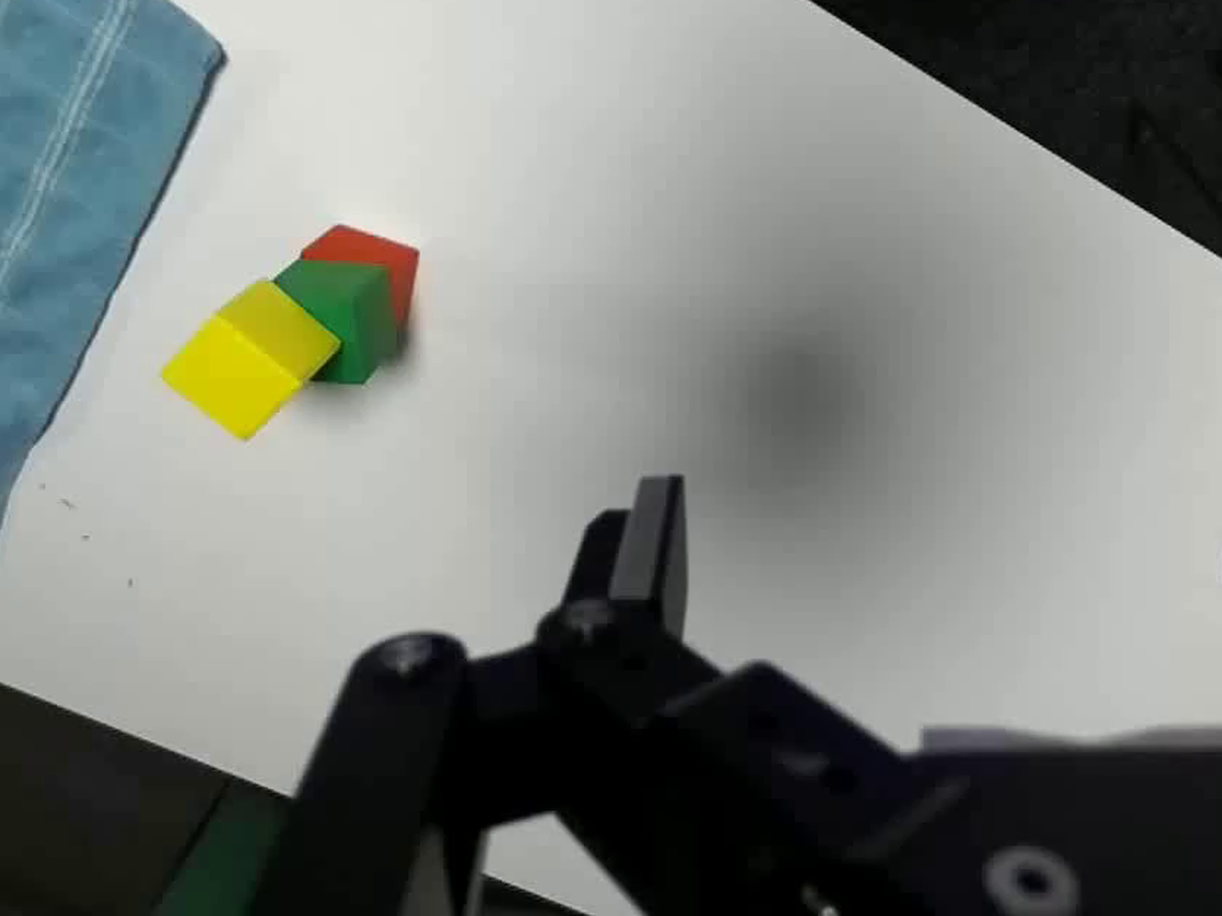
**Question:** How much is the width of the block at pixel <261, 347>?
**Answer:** 65 mm

